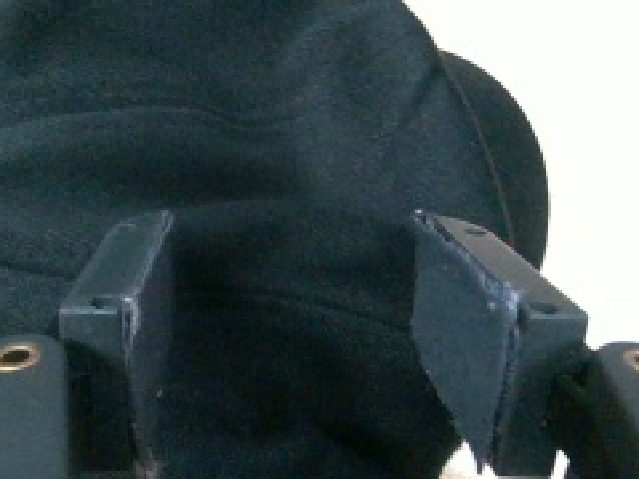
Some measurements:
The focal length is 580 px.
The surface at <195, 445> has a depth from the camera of 10.2 cm.
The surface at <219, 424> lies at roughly 10.5 cm from the camera.
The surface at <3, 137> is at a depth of 11.4 cm.
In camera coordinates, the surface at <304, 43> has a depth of 16.1 cm.
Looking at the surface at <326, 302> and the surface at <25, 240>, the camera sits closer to the surface at <25, 240>.
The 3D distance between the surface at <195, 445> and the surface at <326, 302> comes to 3.7 cm.
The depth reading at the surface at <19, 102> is 12.0 cm.
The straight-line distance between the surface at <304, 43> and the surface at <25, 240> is 10.0 cm.
